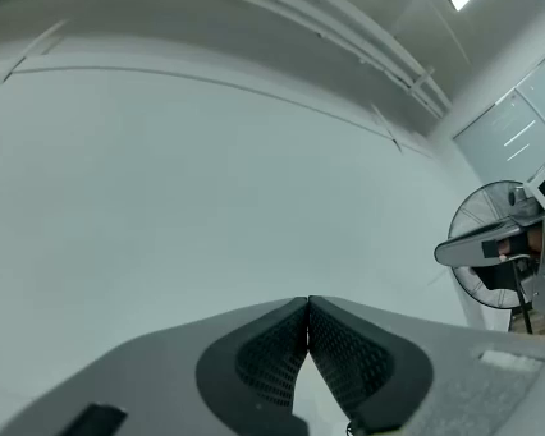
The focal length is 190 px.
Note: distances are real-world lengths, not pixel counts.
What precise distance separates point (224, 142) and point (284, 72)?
2.599ft

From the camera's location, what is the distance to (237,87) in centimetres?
80.1

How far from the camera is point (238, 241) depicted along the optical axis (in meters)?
0.54

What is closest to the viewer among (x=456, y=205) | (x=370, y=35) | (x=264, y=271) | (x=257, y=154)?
(x=264, y=271)

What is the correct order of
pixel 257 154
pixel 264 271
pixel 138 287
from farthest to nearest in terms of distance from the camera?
pixel 257 154
pixel 264 271
pixel 138 287

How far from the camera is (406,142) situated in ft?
4.34

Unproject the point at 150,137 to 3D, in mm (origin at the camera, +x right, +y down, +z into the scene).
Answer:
(-399, -246, 552)

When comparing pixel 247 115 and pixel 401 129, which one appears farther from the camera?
pixel 401 129

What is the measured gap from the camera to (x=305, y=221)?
63.9cm

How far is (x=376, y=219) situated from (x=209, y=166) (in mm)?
709

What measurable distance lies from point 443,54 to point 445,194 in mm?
2253

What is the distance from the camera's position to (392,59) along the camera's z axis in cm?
127.9

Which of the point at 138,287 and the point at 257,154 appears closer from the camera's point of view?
the point at 138,287

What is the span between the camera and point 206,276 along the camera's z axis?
471 millimetres

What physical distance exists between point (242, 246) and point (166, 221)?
207mm

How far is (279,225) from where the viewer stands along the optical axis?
60.0cm

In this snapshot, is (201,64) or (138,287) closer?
(138,287)

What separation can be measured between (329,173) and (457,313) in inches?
42.44

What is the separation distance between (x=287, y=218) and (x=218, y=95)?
60.7cm

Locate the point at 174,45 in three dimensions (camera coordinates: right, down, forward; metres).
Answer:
(-0.561, -0.881, 0.761)

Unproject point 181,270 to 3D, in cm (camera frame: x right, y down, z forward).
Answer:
(-22.2, 12.8, 45.6)

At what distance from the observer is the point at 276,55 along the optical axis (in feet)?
3.60

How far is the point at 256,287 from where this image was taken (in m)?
0.50
